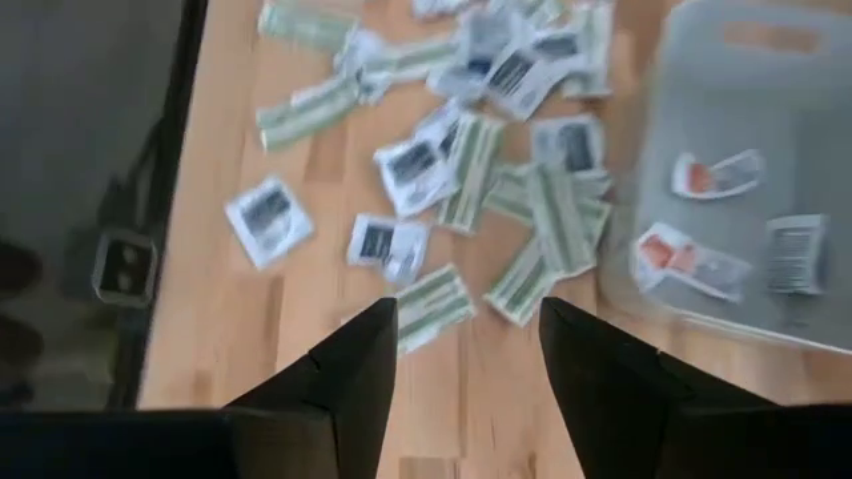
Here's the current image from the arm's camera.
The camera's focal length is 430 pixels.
Q1. By how much should the gripper move forward to bring its tips level with the narrow green-and-white paper strip packet near column 474, row 151 in inches? No need to be exact. Spell it out.
A1. Nine inches.

Q2. By how much should the gripper move forward to bring its tips level with the narrow green-white strip near column 527, row 280 in inches? No need to be exact. Spell it out.
A2. Seven inches.

Q3. Looking at the gripper, is the narrow green-white strip near column 527, row 280 off to its left or its right?
A3. Right.

